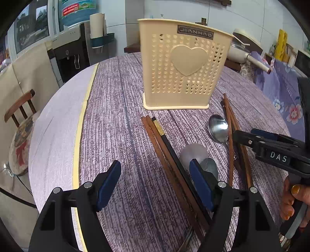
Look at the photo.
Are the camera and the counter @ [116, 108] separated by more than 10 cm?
yes
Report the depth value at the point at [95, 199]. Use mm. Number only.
59
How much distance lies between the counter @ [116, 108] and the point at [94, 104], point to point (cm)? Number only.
6.0
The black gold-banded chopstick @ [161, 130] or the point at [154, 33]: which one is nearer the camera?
point at [154, 33]
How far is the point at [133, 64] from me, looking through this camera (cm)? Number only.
37.8
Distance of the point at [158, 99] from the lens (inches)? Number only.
7.9
